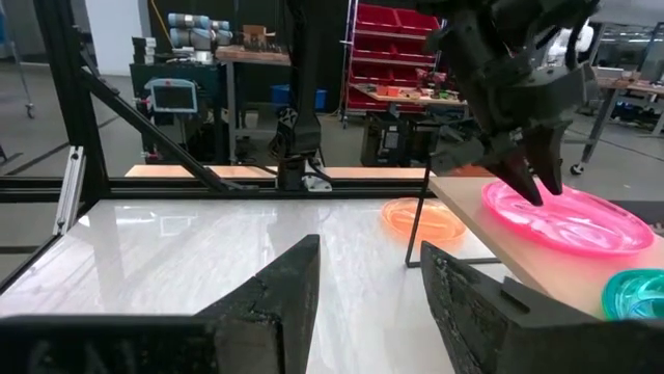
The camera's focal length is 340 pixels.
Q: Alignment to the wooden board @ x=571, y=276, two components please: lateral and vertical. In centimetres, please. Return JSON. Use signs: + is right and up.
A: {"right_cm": 18.1, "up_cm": -10.6}
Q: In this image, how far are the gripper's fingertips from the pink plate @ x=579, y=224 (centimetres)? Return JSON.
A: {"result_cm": 32.6}
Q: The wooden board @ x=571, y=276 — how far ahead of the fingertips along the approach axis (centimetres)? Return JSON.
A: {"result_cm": 13.1}
